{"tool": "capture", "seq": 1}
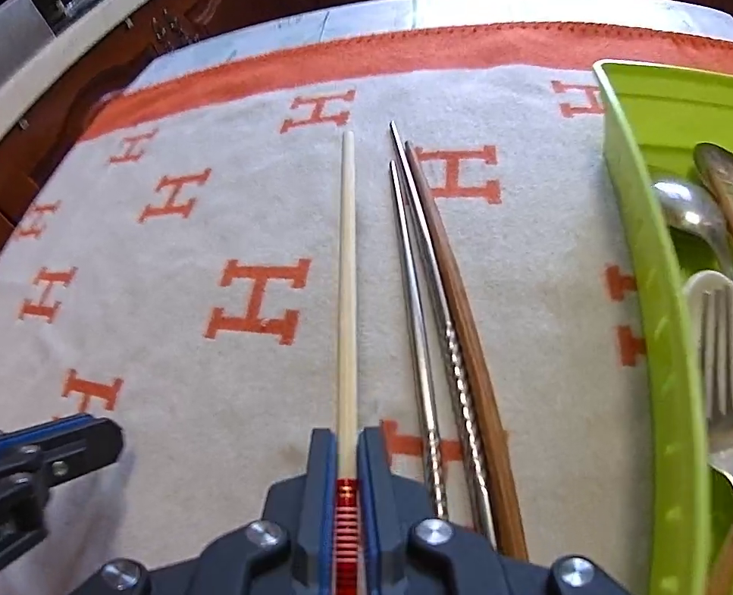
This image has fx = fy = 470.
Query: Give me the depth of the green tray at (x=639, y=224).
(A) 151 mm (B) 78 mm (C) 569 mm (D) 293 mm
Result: A
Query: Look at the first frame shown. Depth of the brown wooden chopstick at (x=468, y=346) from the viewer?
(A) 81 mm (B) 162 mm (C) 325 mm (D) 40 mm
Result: B
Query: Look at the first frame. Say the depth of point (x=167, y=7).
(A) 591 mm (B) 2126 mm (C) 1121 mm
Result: A
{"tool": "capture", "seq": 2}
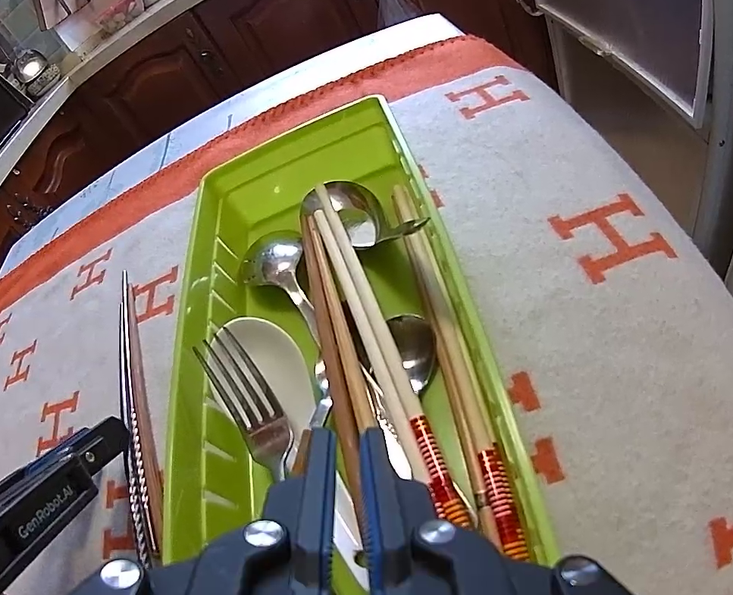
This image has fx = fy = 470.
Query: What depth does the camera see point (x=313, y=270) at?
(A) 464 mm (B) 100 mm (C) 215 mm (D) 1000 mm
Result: C
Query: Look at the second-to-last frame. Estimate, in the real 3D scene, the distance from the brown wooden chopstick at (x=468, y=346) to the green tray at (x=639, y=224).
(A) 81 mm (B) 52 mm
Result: A
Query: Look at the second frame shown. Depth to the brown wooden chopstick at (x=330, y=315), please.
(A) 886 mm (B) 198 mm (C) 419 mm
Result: B
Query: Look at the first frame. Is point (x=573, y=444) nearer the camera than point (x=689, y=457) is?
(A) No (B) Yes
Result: A
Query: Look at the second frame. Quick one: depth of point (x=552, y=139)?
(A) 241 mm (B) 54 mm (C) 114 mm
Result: A
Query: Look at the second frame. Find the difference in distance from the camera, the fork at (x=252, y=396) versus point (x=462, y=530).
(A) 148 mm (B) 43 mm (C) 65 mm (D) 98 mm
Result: D
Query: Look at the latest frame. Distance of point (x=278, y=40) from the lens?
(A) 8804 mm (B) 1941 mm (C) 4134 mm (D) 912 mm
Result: D
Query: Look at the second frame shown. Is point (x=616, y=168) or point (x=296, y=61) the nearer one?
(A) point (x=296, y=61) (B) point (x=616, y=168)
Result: B
